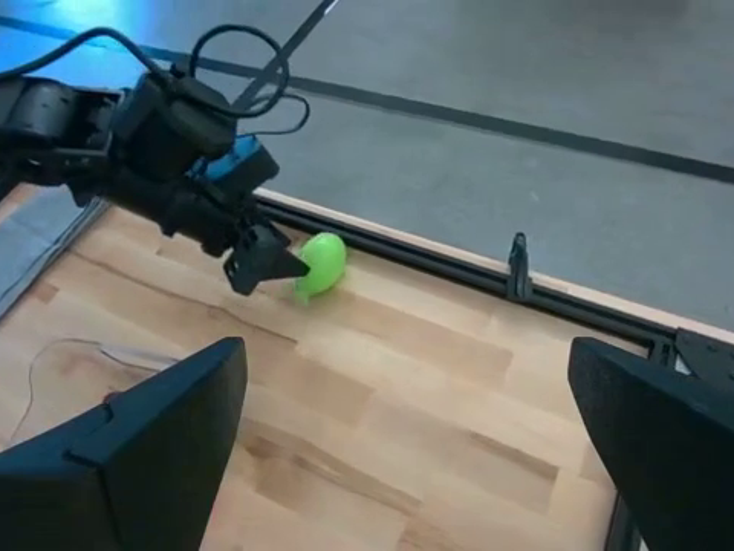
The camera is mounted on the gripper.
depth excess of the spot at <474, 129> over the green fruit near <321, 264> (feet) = 4
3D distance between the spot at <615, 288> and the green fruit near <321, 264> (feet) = 4
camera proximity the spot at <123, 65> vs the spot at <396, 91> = spot at <396, 91>
